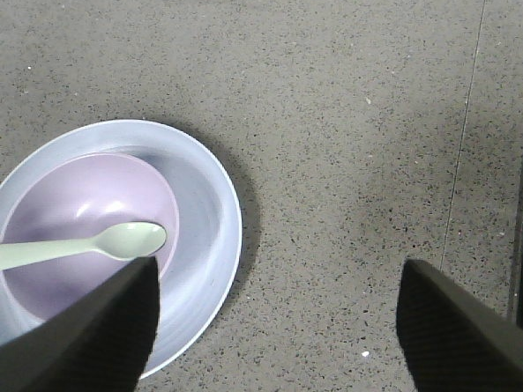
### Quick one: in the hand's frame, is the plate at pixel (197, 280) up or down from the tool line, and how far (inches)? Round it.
5 inches down

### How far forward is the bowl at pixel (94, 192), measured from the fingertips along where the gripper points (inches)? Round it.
10 inches

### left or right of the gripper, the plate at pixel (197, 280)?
left

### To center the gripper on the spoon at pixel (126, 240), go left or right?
left

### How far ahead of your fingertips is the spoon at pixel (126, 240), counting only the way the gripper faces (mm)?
219 millimeters

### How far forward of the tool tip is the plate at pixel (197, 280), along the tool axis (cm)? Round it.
21 centimeters

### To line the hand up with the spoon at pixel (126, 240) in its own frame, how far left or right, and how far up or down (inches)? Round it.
5 inches to the left / 4 inches down

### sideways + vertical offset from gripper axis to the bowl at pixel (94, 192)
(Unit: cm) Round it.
16 centimeters to the left / 7 centimeters down

